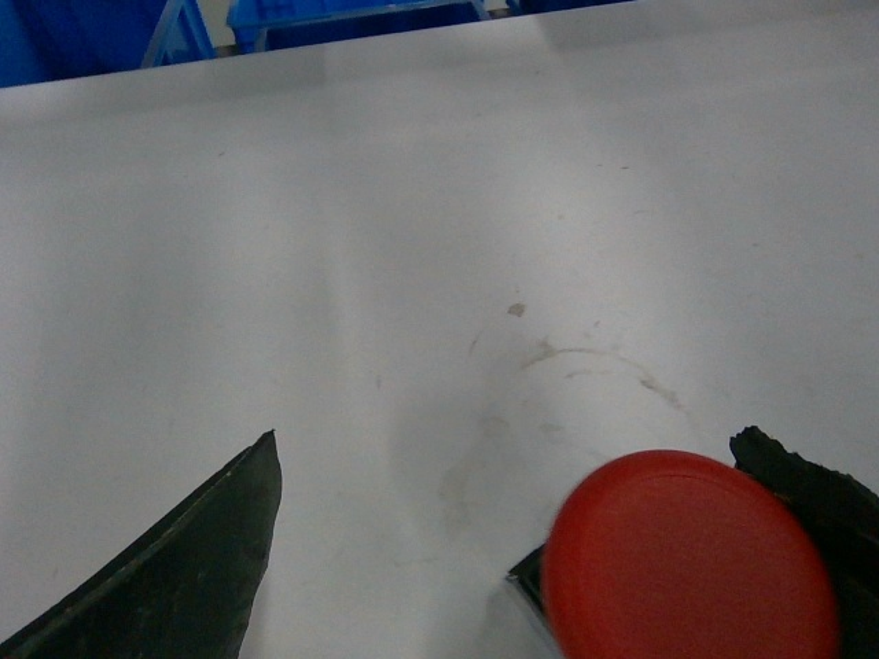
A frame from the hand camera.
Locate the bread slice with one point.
I can't find the bread slice in this picture.

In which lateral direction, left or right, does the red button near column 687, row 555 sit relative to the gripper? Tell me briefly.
That's right.

